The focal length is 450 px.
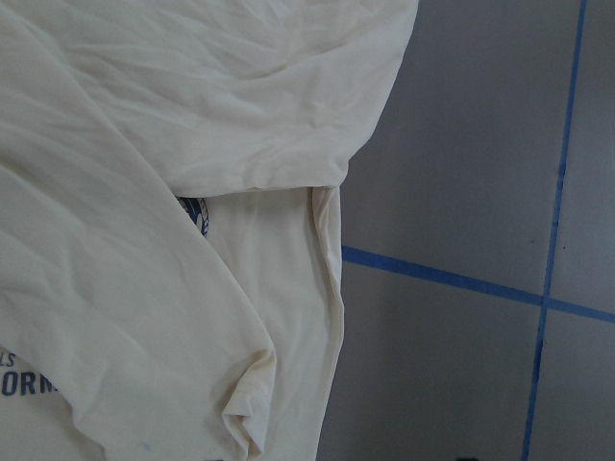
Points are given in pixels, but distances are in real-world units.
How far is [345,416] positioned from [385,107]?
8.39 inches

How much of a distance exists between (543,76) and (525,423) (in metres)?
0.323

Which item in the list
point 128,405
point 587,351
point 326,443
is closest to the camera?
point 128,405

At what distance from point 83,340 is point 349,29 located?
9.25 inches

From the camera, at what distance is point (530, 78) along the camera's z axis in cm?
40.9

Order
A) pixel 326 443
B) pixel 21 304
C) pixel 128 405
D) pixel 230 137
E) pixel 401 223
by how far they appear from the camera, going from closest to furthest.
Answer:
pixel 21 304 < pixel 128 405 < pixel 230 137 < pixel 326 443 < pixel 401 223

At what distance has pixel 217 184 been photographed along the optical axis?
23.0cm

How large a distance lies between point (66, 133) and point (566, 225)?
44.0 centimetres

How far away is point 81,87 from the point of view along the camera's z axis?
20.4cm

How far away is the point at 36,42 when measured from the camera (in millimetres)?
197

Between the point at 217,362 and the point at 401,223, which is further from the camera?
the point at 401,223

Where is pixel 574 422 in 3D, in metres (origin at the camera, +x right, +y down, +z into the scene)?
(0.273, 0.194, 0.456)

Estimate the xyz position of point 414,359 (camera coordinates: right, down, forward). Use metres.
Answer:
(0.079, 0.094, 0.331)

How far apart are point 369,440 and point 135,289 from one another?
0.193 metres

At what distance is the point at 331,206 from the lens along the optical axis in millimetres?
276

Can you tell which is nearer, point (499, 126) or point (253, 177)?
point (253, 177)

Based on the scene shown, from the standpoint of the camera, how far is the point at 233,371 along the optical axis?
0.249 m

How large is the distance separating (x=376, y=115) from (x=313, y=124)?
4.4 cm

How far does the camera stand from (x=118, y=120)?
213mm

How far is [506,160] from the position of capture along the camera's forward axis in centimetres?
39.0

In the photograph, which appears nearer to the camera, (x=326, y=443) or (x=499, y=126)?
(x=326, y=443)

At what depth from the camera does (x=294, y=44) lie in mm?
267

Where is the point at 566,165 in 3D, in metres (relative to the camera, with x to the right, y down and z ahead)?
(0.256, -0.067, 0.442)
